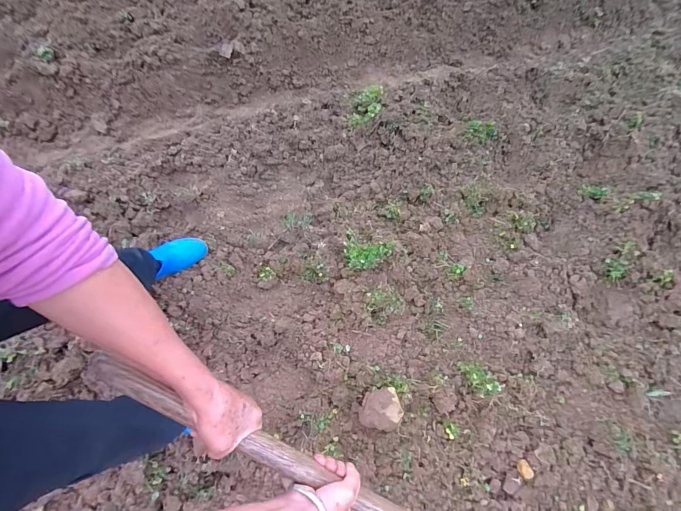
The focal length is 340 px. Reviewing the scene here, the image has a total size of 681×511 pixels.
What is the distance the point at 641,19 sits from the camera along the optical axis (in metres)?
1.85

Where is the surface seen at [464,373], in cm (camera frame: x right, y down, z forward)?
(34.2, 32.4, 93.6)

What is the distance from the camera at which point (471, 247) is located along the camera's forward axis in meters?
1.09

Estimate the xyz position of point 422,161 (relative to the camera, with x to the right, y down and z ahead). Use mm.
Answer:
(287, -328, 1184)

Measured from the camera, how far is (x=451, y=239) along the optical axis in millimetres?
1105

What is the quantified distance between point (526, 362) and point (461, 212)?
1.611 feet

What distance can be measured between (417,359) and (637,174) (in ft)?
3.53

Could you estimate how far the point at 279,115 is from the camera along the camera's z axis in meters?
1.26

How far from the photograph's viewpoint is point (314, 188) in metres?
1.18

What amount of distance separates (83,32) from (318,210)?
1.29 meters

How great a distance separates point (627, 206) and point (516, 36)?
1076 mm

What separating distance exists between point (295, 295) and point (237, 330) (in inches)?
7.96

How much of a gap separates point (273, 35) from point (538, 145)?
1178 millimetres

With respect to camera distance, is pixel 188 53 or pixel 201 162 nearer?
pixel 201 162

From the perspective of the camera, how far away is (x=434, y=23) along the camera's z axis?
64.32 inches

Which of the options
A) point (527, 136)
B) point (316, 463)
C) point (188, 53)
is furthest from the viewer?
point (188, 53)

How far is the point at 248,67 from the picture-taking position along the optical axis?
146.5 centimetres

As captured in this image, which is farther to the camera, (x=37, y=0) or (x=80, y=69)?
(x=37, y=0)

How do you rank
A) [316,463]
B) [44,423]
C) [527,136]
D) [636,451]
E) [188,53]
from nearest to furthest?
[316,463]
[44,423]
[636,451]
[527,136]
[188,53]

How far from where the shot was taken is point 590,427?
34.43 inches

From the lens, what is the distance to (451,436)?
2.872 feet

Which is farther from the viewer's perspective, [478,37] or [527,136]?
[478,37]

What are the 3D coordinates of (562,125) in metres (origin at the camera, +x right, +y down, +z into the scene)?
(0.847, -0.497, 1.300)
